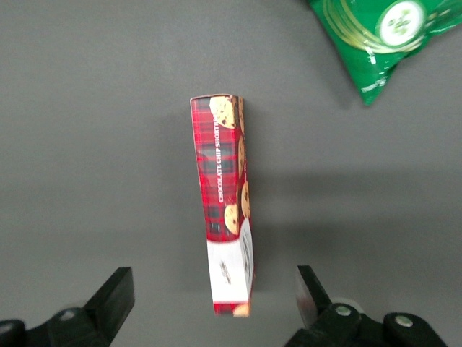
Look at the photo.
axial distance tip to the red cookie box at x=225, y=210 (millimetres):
117
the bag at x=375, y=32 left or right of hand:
right
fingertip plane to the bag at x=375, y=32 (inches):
5
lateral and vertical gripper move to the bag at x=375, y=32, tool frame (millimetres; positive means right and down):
(148, -170)
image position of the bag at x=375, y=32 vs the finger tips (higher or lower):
higher
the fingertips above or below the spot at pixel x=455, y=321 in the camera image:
above
